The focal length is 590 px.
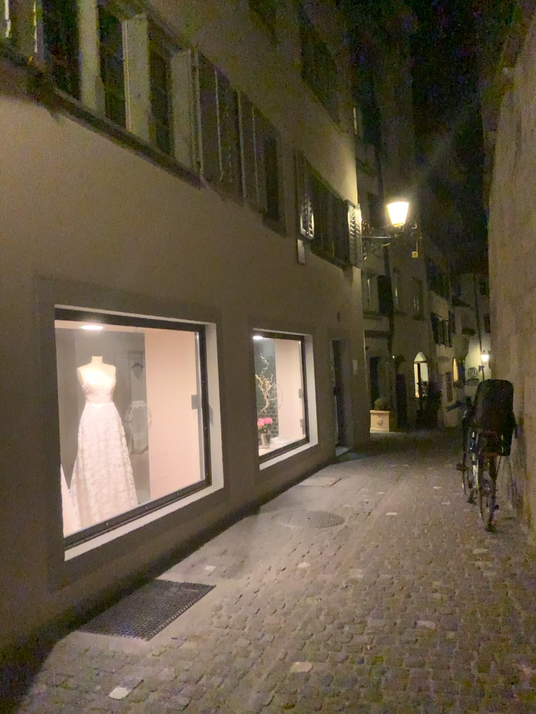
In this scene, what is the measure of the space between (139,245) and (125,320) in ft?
2.18

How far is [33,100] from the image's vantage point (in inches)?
151

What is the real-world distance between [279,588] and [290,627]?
591 millimetres

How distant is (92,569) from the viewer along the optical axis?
4125 millimetres

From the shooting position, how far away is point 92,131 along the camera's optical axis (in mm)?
4402

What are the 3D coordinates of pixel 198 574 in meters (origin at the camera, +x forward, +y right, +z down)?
(4.43, -0.51, 1.68)

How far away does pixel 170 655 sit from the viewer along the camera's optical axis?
10.7ft

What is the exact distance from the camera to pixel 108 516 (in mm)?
4625

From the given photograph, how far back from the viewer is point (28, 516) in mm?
3572

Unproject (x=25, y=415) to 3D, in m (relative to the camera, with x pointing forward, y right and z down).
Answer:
(3.60, -1.46, 0.40)

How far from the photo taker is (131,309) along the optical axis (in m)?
4.74

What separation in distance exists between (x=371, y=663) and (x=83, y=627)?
1787mm

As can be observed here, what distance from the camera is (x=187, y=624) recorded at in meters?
3.62

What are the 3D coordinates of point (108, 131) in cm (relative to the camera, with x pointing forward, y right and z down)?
(461, -123, -169)

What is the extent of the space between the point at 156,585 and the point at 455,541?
2415mm

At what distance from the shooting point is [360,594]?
12.7 ft

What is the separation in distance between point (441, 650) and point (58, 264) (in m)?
3.25

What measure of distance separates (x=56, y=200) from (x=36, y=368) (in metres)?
1.15
